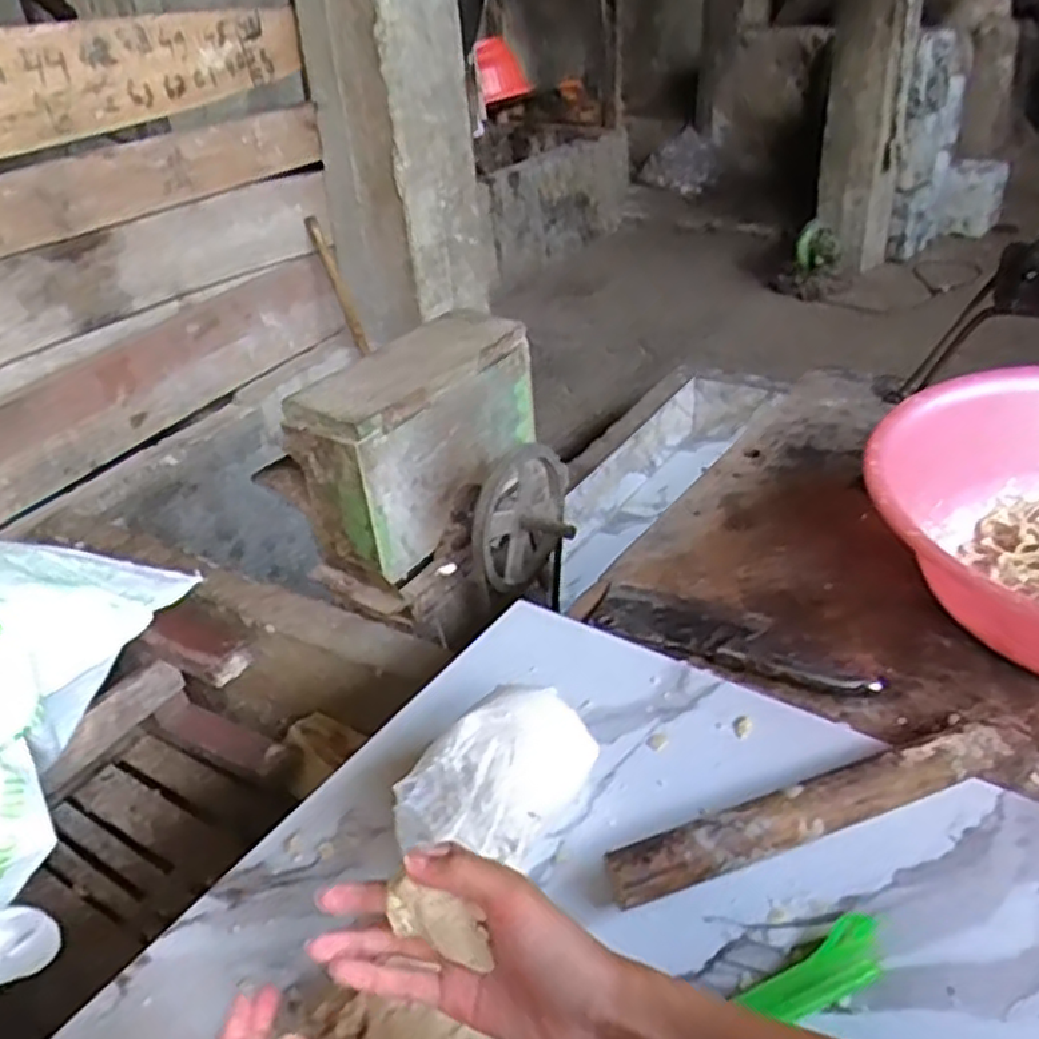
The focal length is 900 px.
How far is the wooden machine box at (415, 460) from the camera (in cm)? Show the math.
Edges: (310, 501), (532, 383)
Actual size ≈ 33.9 cm
Size in pixels = √((532 - 310)² + (501 - 383)²) = 251 px
Distance from the camera = focal length · actual size / size in pixels = 900 · 33.9 / 251 = 121.6 cm
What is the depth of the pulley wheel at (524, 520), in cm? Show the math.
Edges: (522, 444), (521, 594)
Actual size ≈ 19.7 cm
Size in pixels = √((522 - 521)² + (594 - 444)²) = 150 px
Distance from the camera = focal length · actual size / size in pixels = 900 · 19.7 / 150 = 118.2 cm
